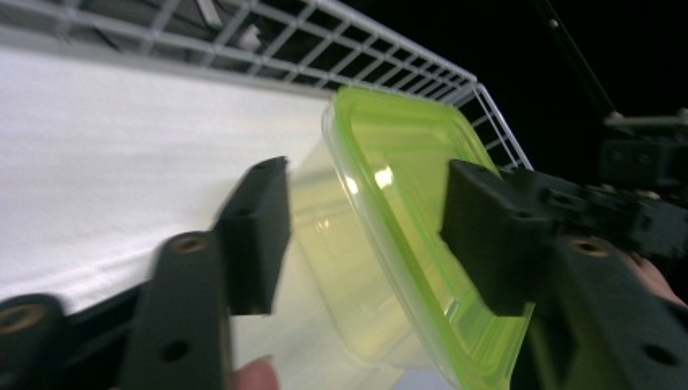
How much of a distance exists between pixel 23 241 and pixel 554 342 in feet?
0.406

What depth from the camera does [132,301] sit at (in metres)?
0.066

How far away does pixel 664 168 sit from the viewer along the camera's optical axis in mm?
227

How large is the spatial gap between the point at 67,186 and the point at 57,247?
0.018 m

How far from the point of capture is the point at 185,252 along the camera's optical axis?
6.9 centimetres

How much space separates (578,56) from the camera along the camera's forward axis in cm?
105.9

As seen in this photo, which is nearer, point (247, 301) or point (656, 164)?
point (247, 301)

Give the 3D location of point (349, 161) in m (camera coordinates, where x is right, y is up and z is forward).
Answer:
(0.002, 0.010, 0.109)

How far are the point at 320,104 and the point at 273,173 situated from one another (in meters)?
0.127

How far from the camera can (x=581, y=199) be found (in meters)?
0.203

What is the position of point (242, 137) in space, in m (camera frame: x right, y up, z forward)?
(-0.044, 0.025, 0.152)

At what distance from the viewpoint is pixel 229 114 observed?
0.153 m

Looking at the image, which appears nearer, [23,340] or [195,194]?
[23,340]

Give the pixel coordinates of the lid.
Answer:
[406,171]

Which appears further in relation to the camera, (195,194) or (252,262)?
(195,194)

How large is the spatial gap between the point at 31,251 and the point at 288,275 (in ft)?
0.257

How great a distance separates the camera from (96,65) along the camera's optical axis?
11.9 centimetres

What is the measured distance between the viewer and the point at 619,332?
52mm
